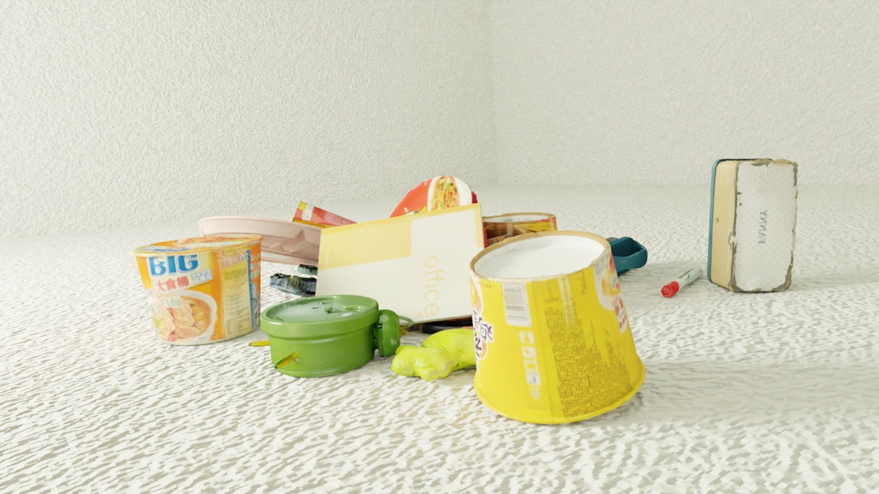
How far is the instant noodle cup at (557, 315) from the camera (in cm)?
49.8
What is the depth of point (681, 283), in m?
0.84
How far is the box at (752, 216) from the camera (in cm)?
80.5
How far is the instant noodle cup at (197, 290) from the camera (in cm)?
76.5
